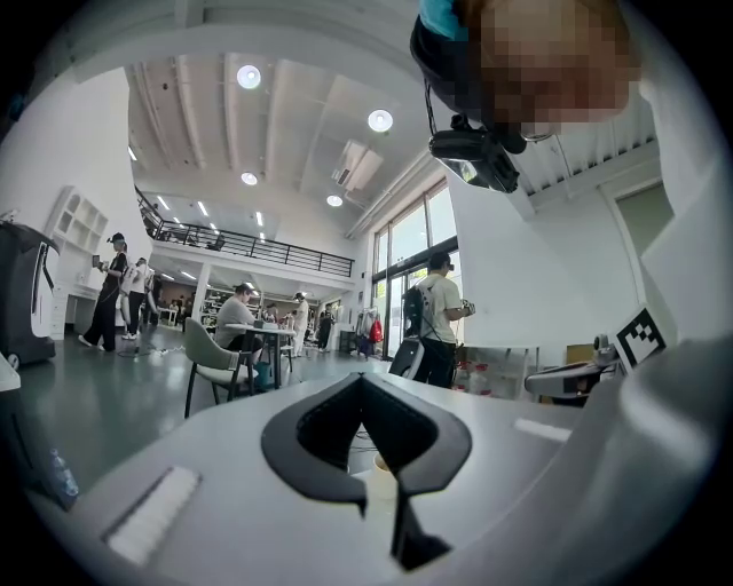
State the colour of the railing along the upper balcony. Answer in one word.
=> Black
I want the one farther from the camera, the chair at x=205, y=362 or the table at x=273, y=332.
=> the table
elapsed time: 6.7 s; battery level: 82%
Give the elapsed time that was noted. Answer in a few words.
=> 6.7 seconds
What's the camera's distance to the spot at pixel x=266, y=187? In m, please.
=> 5.82 m
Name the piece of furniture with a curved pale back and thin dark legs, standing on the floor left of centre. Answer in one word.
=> Chair
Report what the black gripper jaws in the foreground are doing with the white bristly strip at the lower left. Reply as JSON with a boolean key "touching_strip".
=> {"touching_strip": false}
What distance is the spot at pixel x=377, y=292 from the camera at? In m, please.
=> 5.93 m
